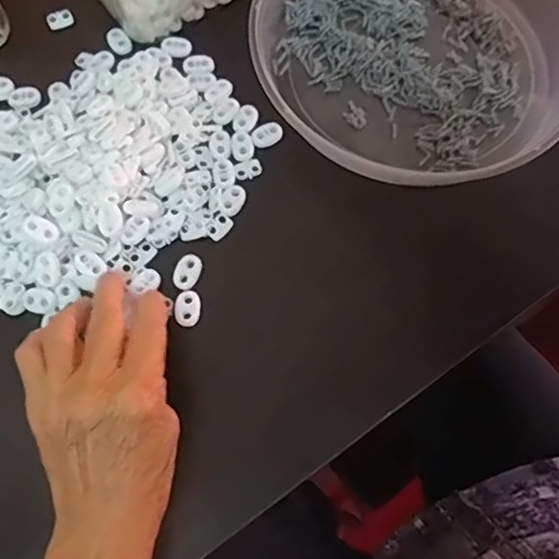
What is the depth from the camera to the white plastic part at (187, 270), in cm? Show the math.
Edges: (194, 254), (180, 290)
Actual span parallel to the image plane ≈ 2.4 cm
Span in the image = √((194 − 180)² + (290 − 254)²) = 39 px
Focal length ≈ 590 px
Distance = focal length × actual span / span in the image = 590 × 2.4 / 39 = 36.3 cm
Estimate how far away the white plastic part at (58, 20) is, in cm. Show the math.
Edges: (47, 24), (73, 16)
Actual span parallel to the image plane ≈ 2.1 cm
Span in the image = √((73 − 47)² + (24 − 16)²) = 27 px
Distance = focal length × actual span / span in the image = 590 × 2.1 / 27 = 45.9 cm
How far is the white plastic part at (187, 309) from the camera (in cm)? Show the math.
Edges: (188, 290), (187, 327)
Actual span parallel to the image plane ≈ 2.3 cm
Span in the image = √((188 − 187)² + (327 − 290)²) = 37 px
Distance = focal length × actual span / span in the image = 590 × 2.3 / 37 = 36.7 cm
